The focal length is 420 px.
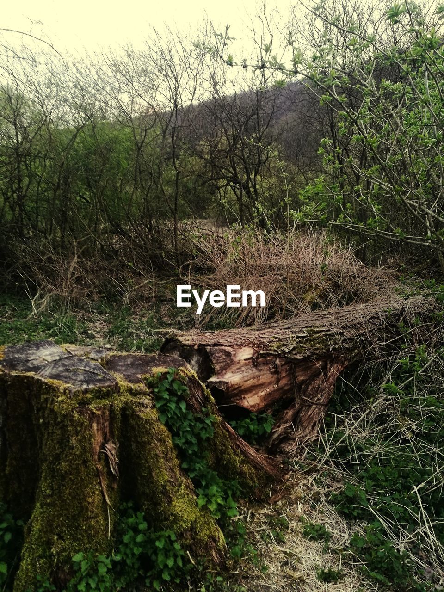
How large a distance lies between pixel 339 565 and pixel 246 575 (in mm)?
548

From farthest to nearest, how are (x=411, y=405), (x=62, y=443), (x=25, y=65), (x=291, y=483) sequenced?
1. (x=25, y=65)
2. (x=411, y=405)
3. (x=291, y=483)
4. (x=62, y=443)

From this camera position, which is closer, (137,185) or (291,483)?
(291,483)

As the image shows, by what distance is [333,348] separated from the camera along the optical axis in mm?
3789

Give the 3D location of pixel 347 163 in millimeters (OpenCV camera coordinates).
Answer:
(2746, -2918, 9320)

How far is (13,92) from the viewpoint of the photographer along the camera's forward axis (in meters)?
6.70

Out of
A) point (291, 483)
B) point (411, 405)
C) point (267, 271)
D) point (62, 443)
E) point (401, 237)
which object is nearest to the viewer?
point (62, 443)

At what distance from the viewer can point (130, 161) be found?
25.7 ft

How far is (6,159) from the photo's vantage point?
6.87 metres

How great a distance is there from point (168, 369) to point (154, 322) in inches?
129

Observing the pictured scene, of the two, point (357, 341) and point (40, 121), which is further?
point (40, 121)

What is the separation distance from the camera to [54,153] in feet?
23.2

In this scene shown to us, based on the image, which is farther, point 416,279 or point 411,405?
point 416,279

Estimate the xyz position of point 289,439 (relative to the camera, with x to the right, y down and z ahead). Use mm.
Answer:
(529, 1121, 3316)

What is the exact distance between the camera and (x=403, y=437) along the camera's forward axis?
3.24 m

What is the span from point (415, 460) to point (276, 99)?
9402 mm

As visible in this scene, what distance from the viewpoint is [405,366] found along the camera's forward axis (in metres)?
3.57

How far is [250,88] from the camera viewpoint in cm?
959

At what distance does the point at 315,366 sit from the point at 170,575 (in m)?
2.05

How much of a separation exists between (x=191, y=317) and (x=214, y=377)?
119 inches

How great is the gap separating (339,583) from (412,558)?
50 cm

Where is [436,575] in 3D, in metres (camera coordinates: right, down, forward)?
(1.19, 1.55, 2.36)

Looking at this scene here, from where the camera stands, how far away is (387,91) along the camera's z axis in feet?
22.6
